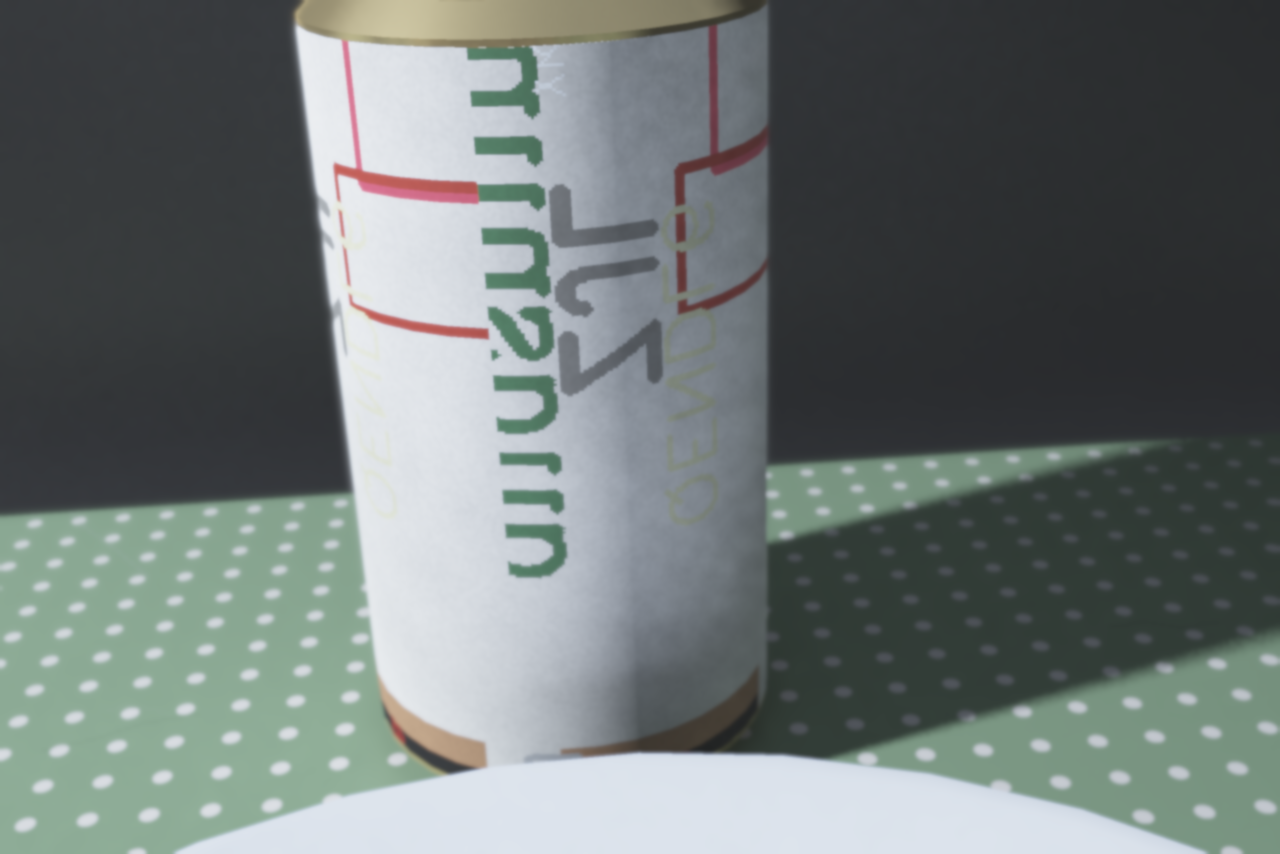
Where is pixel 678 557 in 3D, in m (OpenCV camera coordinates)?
(0.006, 0.019, 0.214)

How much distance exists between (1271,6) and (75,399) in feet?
0.99

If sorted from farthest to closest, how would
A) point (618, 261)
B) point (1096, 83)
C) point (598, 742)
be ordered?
1. point (1096, 83)
2. point (598, 742)
3. point (618, 261)

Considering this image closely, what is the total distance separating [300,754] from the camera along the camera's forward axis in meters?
0.24

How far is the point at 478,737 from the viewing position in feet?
0.73

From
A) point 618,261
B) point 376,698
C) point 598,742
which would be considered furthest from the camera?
point 376,698

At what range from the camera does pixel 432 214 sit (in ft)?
0.62

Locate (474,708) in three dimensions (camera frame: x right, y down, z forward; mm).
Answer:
(-25, 42, 221)

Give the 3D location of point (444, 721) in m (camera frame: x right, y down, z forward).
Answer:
(-0.030, 0.045, 0.226)

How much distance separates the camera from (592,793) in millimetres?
199

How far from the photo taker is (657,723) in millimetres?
223

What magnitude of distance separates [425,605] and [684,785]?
0.05 m

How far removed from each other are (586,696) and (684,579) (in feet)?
0.07

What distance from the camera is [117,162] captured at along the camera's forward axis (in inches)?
13.40

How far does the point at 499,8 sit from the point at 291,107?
17.2 centimetres

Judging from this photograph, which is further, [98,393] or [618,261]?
[98,393]

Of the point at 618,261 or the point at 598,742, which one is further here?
the point at 598,742

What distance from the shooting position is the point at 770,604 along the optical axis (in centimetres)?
28.3

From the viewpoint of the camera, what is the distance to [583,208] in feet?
0.61

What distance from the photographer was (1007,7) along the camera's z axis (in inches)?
13.47

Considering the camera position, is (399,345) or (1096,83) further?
(1096,83)

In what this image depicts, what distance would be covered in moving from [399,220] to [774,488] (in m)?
0.15

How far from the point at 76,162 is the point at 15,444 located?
0.246 ft
